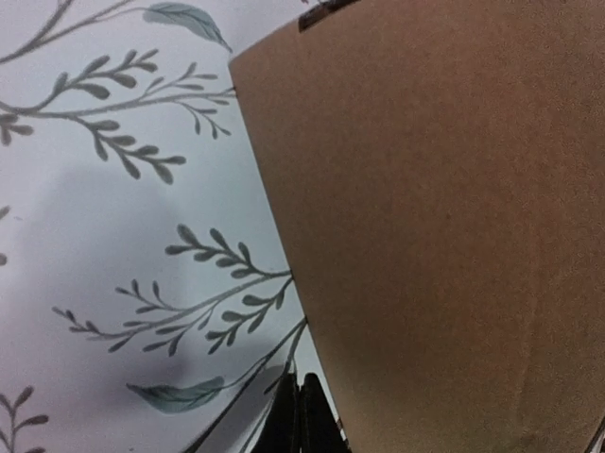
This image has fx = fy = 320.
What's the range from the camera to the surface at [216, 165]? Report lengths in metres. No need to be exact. Maybe 0.08 m.
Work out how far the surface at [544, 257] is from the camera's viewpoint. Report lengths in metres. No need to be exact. About 0.04 m.
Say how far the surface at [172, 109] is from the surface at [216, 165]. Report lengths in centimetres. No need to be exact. roughly 2 cm
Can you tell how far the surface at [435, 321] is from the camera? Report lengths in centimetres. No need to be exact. I'd say 6 cm.
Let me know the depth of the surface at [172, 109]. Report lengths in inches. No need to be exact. Estimated at 3 in.
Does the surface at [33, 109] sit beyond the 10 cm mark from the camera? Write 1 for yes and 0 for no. 0
